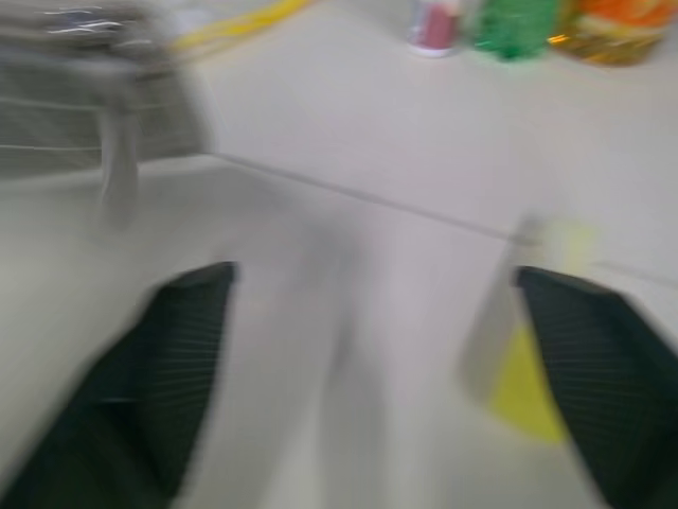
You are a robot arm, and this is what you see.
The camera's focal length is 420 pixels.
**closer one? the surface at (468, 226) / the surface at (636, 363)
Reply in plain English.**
The surface at (636, 363) is closer.

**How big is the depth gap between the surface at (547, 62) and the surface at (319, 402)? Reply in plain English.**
I'd say 0.209m.

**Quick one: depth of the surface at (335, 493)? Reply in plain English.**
It's 0.126m away.

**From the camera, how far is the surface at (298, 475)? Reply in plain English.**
About 0.128m.

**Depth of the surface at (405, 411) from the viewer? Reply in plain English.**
I'd estimate 0.146m.

